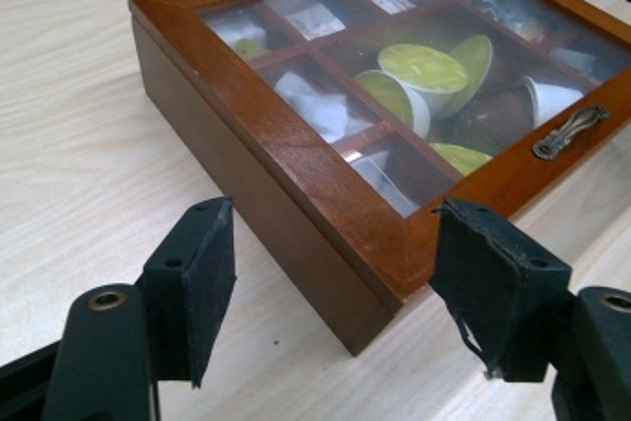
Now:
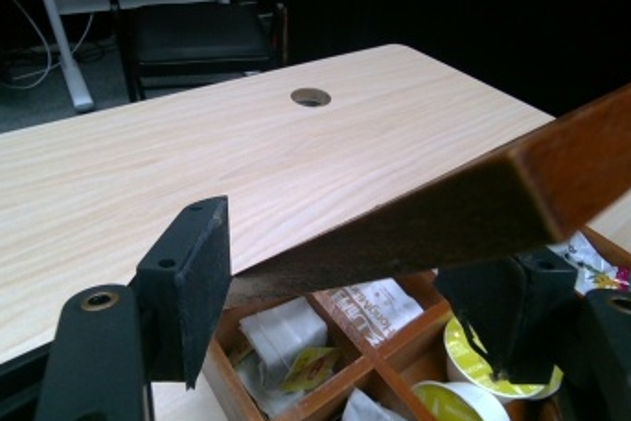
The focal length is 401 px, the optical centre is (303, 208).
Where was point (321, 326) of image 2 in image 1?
[260, 31]
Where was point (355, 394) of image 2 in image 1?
[289, 74]
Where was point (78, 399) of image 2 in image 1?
on the gripper
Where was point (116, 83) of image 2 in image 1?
out of view
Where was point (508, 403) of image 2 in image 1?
[430, 107]
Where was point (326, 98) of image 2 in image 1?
out of view
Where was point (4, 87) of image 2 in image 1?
out of view
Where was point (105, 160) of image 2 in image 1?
out of view
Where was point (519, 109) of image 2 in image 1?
out of view
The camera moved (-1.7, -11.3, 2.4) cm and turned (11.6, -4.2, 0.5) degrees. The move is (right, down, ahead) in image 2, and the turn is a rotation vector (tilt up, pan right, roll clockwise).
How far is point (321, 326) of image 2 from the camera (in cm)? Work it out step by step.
Same point in image 1: (260, 31)
Lens distortion: small
Without the rotation = (260, 31) rotated by (-11.6, 4.2, -0.5) degrees = (290, 122)
Parallax in y = 122 - 326 = -204 px
Pixels from centre = 122 - 208 = -86 px
Depth = (focal length * move down - pixels from centre * move ahead) / parallax = (401 * (-11.3) - (-86) * 2.4) / (-204) = (-4531.3 - (-206.4)) / (-204) = -4324.9 / (-204) = 21.2 cm
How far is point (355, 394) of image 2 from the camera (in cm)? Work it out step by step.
Same point in image 1: (289, 74)
Lens distortion: small
Without the rotation = (289, 74) rotated by (-11.6, 4.2, -0.5) degrees = (318, 160)
Parallax in y = 160 - 394 = -234 px
Pixels from centre = 160 - 208 = -48 px
Depth = (focal length * move down - pixels from centre * move ahead) / parallax = (401 * (-11.3) - (-48) * 2.4) / (-234) = (-4531.3 - (-115.2)) / (-234) = -4416.1 / (-234) = 18.9 cm
